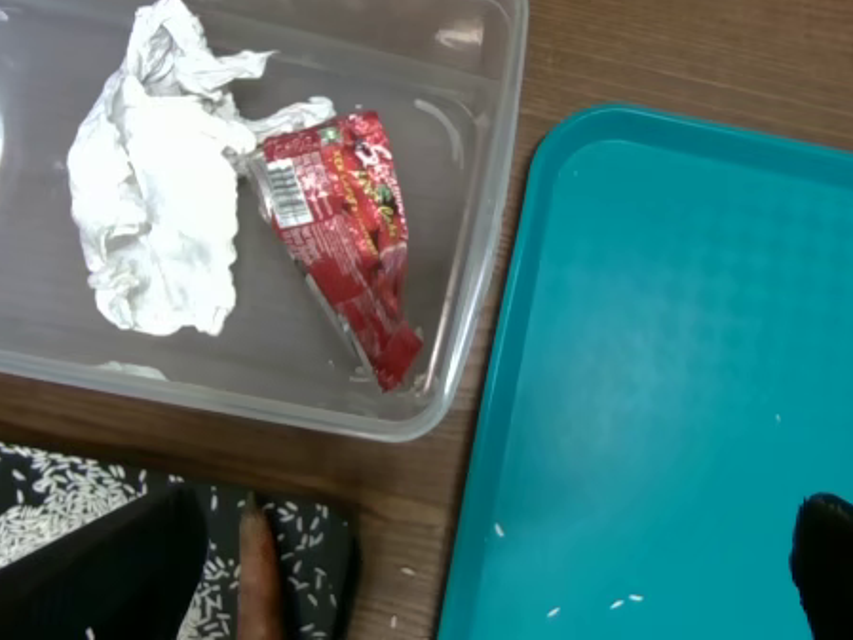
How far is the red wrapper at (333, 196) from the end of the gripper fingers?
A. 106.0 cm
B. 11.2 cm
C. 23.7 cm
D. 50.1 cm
C

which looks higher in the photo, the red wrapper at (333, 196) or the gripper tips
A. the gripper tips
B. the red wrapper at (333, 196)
B

